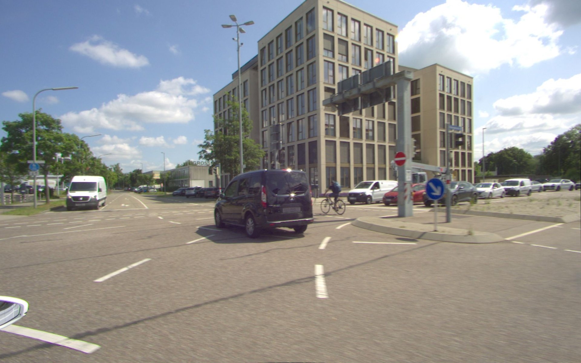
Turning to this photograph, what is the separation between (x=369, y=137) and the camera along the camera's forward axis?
4581cm

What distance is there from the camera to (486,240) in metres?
7.44

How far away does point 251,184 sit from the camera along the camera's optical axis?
8392 millimetres

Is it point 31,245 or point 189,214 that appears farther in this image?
point 189,214

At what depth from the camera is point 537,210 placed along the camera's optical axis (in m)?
14.3

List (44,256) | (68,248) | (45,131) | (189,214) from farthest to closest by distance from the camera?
1. (45,131)
2. (189,214)
3. (68,248)
4. (44,256)

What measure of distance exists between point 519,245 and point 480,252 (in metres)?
1.53

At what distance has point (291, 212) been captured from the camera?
779 cm

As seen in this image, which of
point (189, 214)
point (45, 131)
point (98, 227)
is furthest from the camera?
point (45, 131)

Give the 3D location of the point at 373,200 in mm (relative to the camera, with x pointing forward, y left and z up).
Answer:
(23465, -6555, -1006)

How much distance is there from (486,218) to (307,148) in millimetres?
31458

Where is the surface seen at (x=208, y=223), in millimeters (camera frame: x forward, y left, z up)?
(12246, 3405, -1445)

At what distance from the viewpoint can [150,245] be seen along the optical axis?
756 cm

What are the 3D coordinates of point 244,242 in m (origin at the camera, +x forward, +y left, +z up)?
(7.94, 1.24, -1.42)

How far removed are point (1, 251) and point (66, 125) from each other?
22976 mm

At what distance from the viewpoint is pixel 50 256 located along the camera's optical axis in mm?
6647

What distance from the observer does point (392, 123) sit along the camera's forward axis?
160 feet

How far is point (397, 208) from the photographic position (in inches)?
714

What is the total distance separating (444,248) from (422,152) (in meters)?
56.8

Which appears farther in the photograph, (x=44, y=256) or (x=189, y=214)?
(x=189, y=214)

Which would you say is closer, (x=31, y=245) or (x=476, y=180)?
(x=31, y=245)

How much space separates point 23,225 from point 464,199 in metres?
22.9

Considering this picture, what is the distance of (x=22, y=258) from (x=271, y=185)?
567 cm
